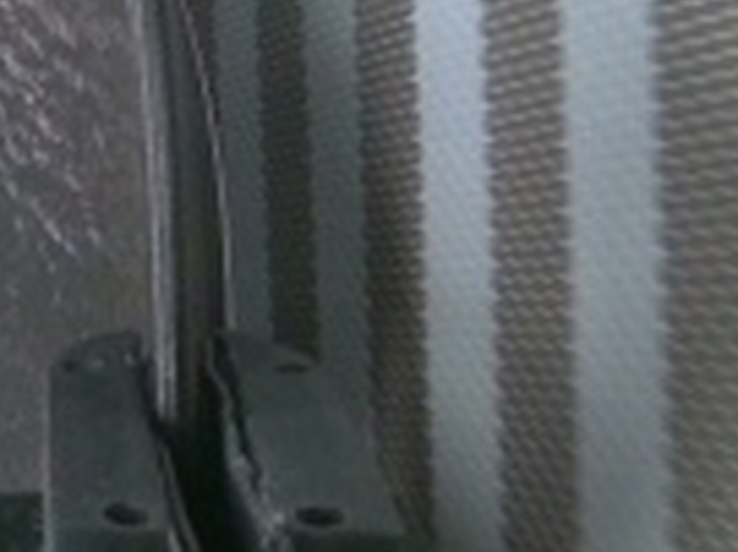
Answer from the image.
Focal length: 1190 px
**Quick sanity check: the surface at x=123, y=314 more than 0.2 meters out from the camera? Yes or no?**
No.

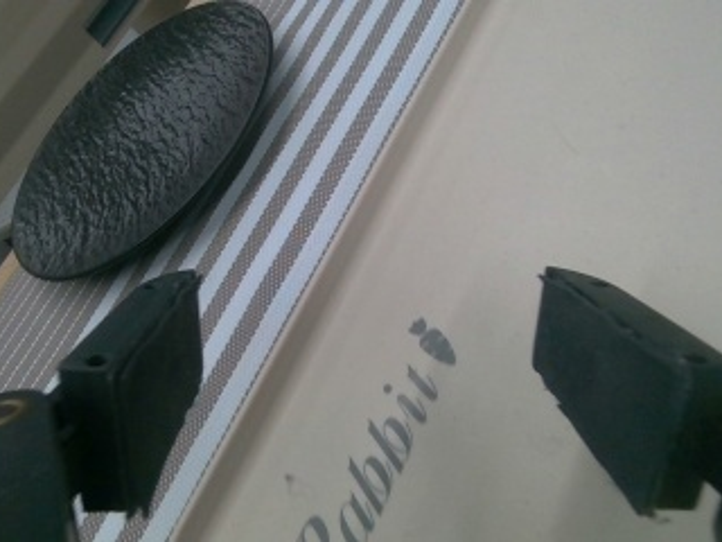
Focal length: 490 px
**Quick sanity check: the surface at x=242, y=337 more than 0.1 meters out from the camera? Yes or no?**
Yes.

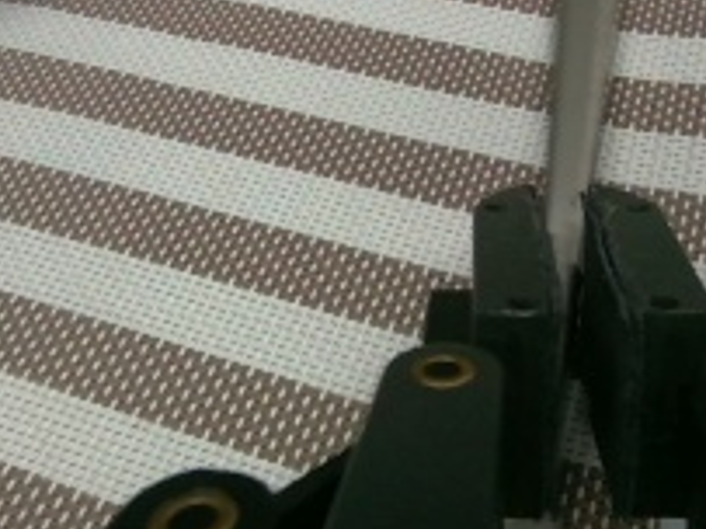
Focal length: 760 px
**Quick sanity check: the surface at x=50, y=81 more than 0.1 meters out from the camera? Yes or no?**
Yes.

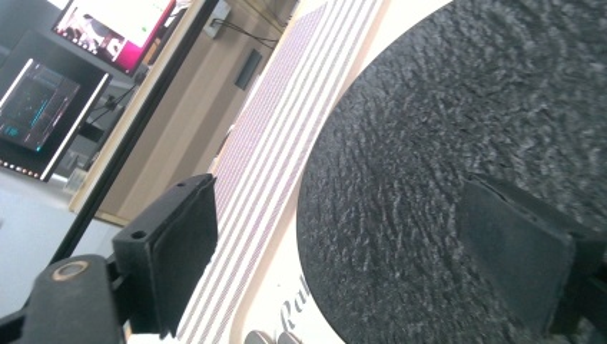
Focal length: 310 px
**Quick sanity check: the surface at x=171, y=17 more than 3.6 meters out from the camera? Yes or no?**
No.

